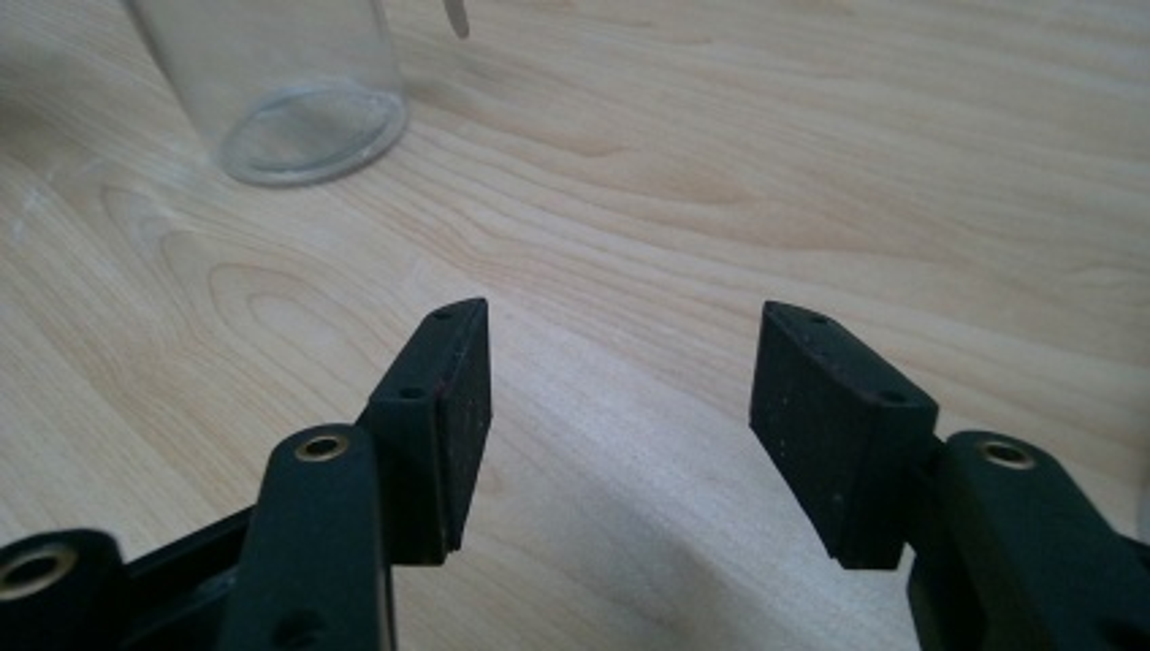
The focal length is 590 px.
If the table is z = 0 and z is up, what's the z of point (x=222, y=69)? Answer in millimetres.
Roughly 44mm.

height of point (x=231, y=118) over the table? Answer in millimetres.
Roughly 28mm.

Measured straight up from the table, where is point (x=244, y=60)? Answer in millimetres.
Roughly 46mm.

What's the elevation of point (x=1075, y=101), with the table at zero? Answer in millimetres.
Roughly 0mm.

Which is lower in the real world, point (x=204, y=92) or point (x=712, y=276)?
Point (x=712, y=276).

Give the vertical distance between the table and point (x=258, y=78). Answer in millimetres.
Roughly 40mm.

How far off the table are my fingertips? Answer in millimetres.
Roughly 38mm.

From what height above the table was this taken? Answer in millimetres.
Roughly 129mm.

